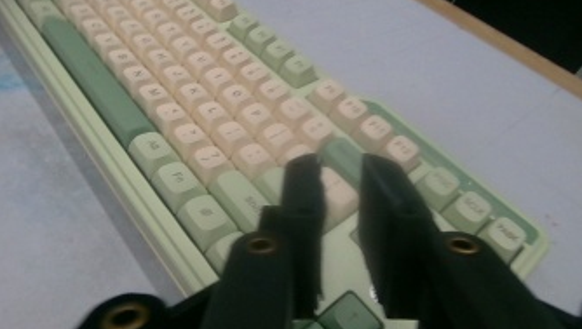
the surface at (x=378, y=14) → the keyboard at (x=185, y=79) length (mm) = 257
3D distance between the surface at (x=37, y=169) and the surface at (x=439, y=187) (mm) = 204
the surface at (x=237, y=75) depth value (mm) = 231
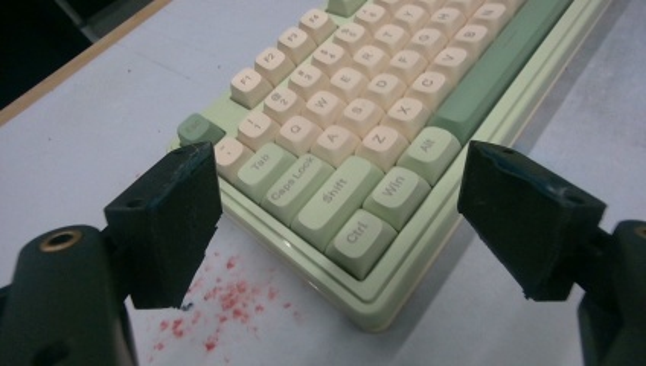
the keyboard at (x=358, y=153) → the surface at (x=95, y=99) length (mm) = 273
3D distance between the surface at (x=290, y=229) and the surface at (x=60, y=249) (mm) = 82
the keyboard at (x=358, y=153) depth value (mm) = 142
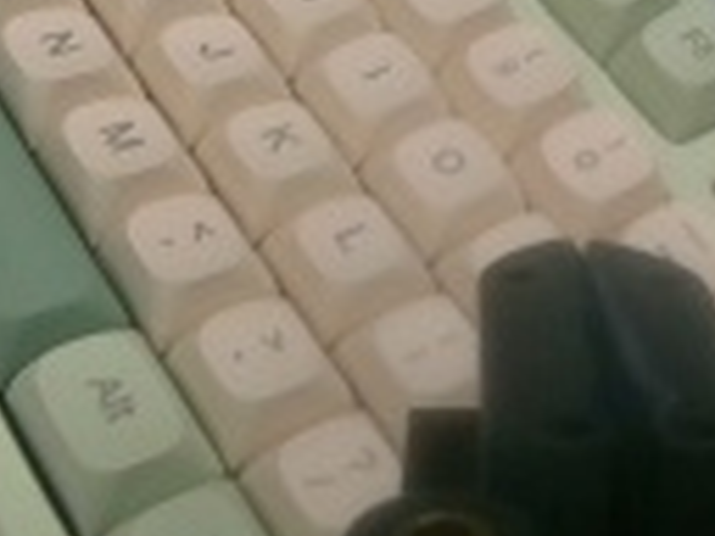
the keyboard at (x=226, y=64) → the surface at (x=399, y=432) length (mm) = 62
3D distance between the surface at (x=310, y=30) and the surface at (x=58, y=516) (mm) = 80
the surface at (x=544, y=471) depth value (mm) = 77
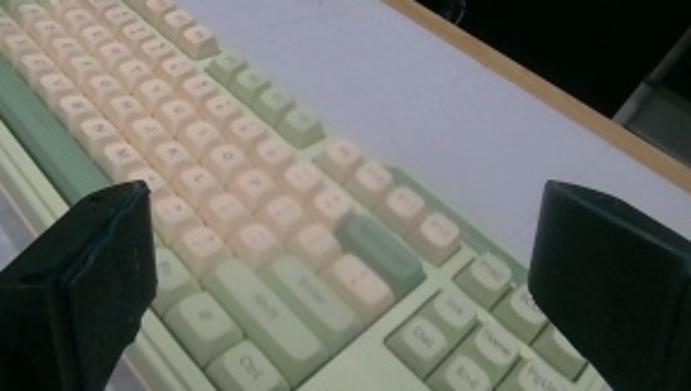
the surface at (x=125, y=370) → the keyboard at (x=190, y=185) length (mm) = 74
3D distance between the surface at (x=634, y=104) and the surface at (x=658, y=25) (mm) = 216
the surface at (x=1, y=3) depth value (mm) = 271
